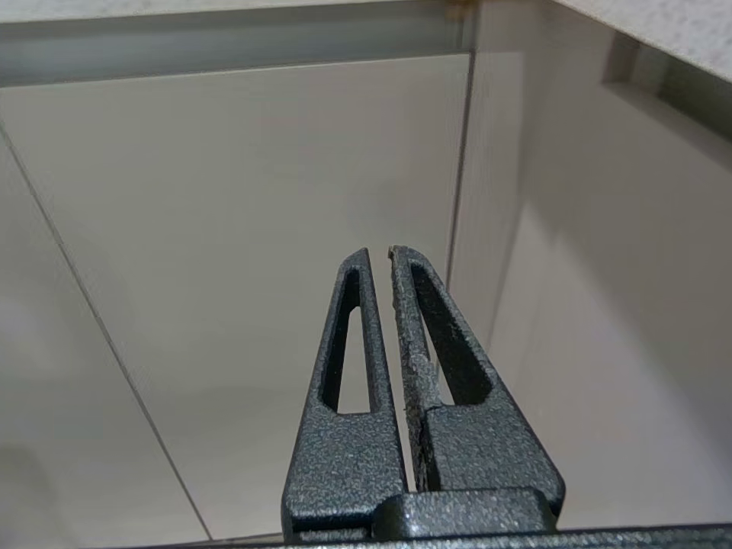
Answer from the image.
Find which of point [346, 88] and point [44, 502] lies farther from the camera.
point [44, 502]

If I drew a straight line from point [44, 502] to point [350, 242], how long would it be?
53 centimeters

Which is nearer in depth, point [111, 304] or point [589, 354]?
point [589, 354]

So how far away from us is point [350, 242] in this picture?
40 centimeters

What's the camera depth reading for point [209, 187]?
36 centimeters

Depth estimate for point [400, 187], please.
38 centimeters

